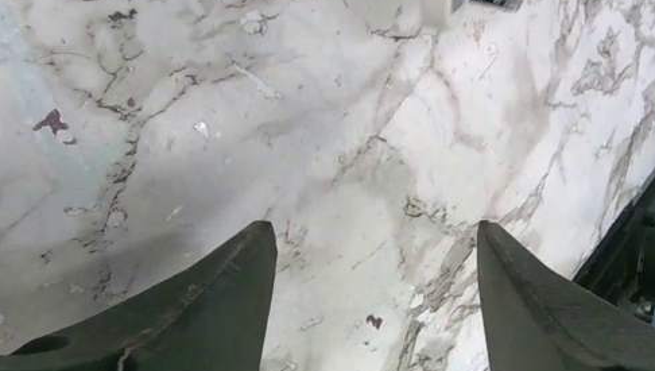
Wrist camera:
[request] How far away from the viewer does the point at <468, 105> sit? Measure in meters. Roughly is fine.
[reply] 0.25 m.
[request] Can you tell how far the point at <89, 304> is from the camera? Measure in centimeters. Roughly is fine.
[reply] Roughly 16 cm.
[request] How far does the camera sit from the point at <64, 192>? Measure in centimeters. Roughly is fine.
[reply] About 15 cm.
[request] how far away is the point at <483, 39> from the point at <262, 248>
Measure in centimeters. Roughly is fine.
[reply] ~17 cm
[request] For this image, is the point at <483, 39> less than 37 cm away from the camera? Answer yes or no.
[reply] Yes
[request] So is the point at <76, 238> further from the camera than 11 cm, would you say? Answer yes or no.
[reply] Yes
